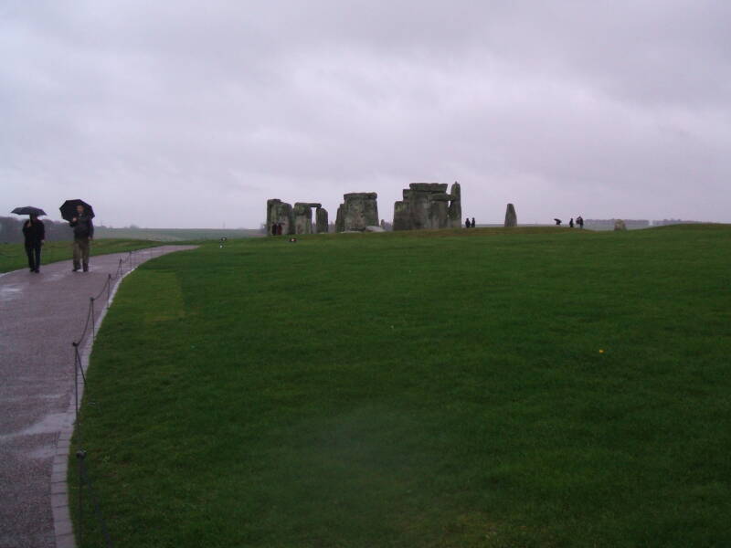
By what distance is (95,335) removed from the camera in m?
11.2

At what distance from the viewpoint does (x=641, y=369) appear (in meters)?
7.60

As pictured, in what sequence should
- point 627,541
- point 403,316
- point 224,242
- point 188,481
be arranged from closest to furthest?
point 627,541 < point 188,481 < point 403,316 < point 224,242

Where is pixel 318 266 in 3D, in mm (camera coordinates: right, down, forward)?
(-1217, -201, 18719)

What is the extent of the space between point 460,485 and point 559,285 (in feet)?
27.0

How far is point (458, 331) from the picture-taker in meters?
9.56

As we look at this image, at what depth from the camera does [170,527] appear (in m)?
5.14

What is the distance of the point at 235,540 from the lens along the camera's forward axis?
4.90m

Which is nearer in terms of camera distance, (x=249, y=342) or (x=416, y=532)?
(x=416, y=532)

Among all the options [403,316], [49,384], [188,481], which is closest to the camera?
[188,481]

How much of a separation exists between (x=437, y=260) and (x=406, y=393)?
1198cm

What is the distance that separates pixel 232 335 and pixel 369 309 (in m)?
2.31

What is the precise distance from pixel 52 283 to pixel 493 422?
14792mm

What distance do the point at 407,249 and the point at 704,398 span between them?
1779 centimetres

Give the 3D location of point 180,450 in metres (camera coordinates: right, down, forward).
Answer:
(-1.65, 1.58, 6.46)

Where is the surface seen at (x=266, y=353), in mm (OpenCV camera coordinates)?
(-1252, 1010, 9141)

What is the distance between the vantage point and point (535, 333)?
30.0ft

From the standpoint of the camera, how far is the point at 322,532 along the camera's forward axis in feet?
16.1

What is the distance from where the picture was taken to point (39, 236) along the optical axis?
20.6 m

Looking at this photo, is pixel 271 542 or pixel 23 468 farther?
pixel 23 468

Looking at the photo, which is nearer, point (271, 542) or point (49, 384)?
point (271, 542)

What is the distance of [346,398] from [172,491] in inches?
85.4

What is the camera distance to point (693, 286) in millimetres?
12234
